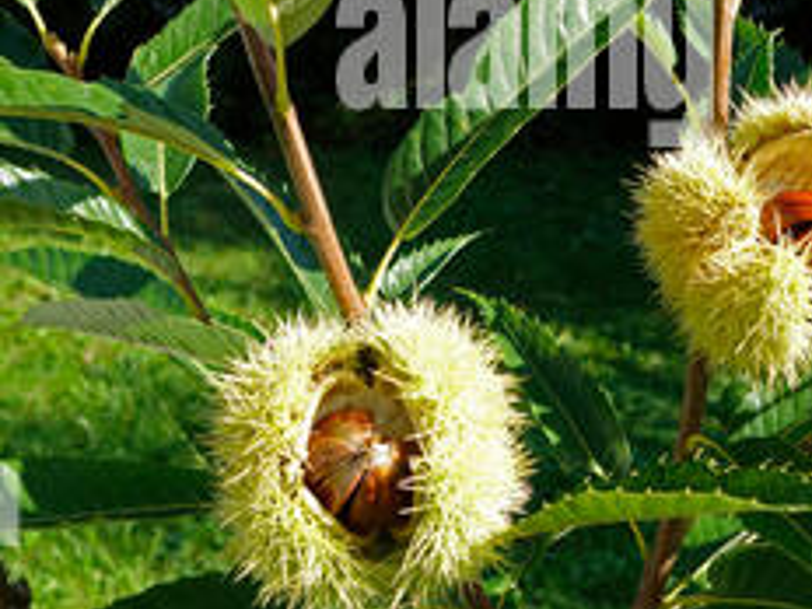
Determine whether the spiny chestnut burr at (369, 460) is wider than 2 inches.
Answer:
Yep
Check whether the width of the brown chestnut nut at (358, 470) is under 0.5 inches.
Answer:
Nope
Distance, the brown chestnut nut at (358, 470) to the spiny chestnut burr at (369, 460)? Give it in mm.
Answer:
About 4 millimeters
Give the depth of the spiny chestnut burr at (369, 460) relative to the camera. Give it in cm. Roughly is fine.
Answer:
About 46 centimeters
